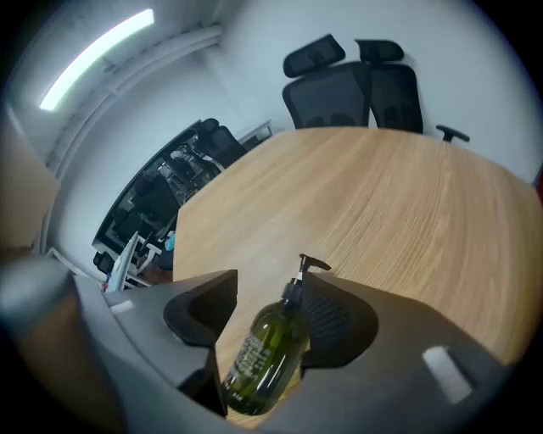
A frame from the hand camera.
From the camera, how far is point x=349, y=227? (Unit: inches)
6.4 inches.

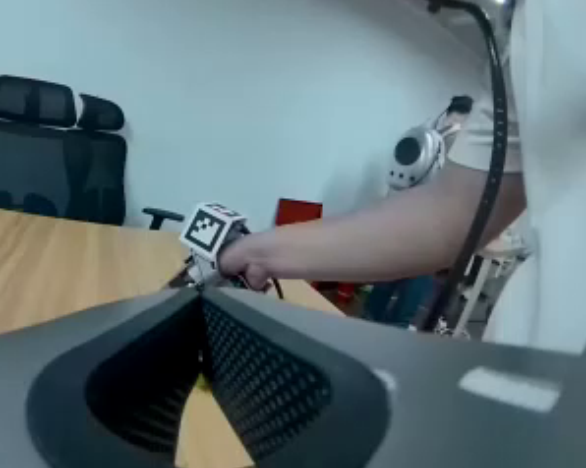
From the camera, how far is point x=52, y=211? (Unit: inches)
33.2 inches.

